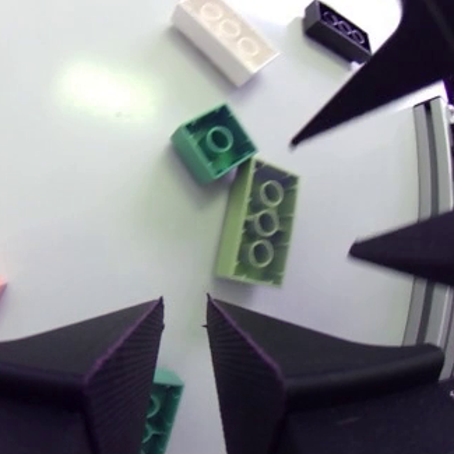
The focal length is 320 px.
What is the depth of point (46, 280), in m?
0.142
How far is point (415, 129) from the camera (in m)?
0.250
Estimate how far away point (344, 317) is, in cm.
19.5
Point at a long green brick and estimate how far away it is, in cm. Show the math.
Location: (257, 229)
Edges: (247, 281), (270, 165)
Apparent size = √((270 - 247)² + (281 - 165)²) = 118 px
Real size ≈ 6.1 cm
Depth = focal length × real size / apparent size = 320 × 6.1 / 118 = 16.5 cm
